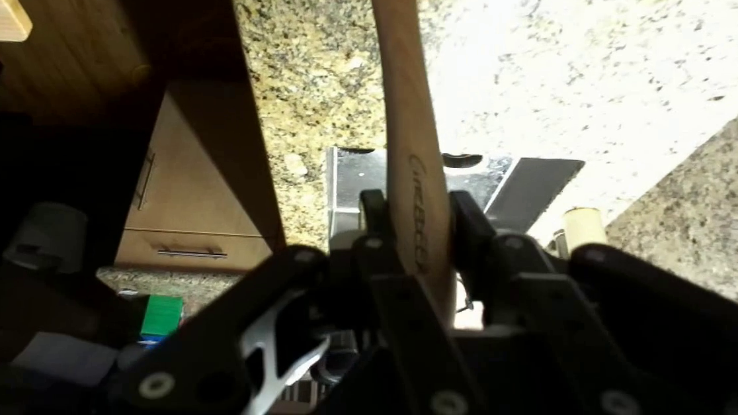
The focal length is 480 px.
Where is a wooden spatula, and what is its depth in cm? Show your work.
Pixel: (419, 205)
Edges: (387, 133), (435, 127)
Span in pixels = √((435 - 387)² + (133 - 127)²) = 48 px
Actual span ≈ 1.6 cm
Depth = focal length · actual span / span in pixels = 480 · 1.6 / 48 = 16.0 cm
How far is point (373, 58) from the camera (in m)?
0.557
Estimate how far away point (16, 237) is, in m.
2.890
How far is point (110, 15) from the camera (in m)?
1.649
